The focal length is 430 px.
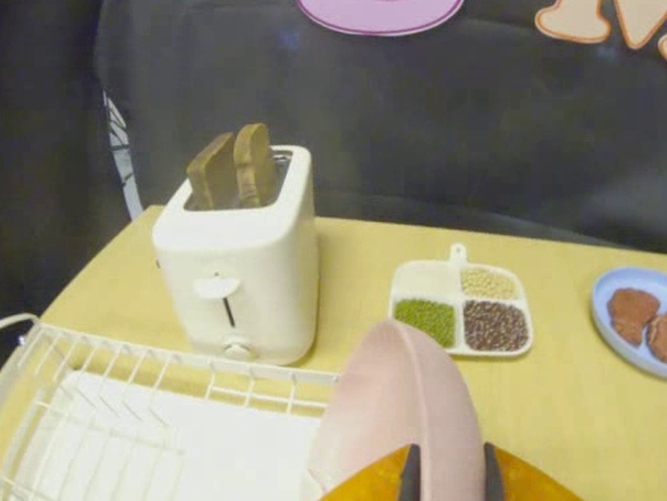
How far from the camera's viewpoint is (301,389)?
0.382 m

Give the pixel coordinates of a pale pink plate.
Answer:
(407,414)

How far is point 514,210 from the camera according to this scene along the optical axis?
2.298ft

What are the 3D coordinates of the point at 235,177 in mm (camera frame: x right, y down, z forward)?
(-99, -82, 418)

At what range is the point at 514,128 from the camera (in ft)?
2.032

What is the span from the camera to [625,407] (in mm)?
323

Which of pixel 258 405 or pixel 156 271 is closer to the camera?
pixel 258 405

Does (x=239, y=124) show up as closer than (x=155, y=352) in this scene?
No

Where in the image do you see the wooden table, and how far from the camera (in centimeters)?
[605, 427], 30.9 centimeters

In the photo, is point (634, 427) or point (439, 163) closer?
point (634, 427)

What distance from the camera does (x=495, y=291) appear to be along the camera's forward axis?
18.69 inches

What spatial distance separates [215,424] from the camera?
1.140 feet

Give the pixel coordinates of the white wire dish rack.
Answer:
[128, 452]

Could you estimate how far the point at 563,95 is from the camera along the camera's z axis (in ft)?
1.840

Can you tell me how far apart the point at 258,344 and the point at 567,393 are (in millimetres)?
301

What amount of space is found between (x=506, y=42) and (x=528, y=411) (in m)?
0.577

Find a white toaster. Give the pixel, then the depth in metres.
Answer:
[242,262], 0.332 metres

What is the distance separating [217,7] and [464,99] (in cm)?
47.4

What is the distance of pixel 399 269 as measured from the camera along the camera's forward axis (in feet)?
1.705

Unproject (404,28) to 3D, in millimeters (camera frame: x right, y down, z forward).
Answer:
(82, -393, 580)

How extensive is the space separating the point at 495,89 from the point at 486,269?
1.084 ft
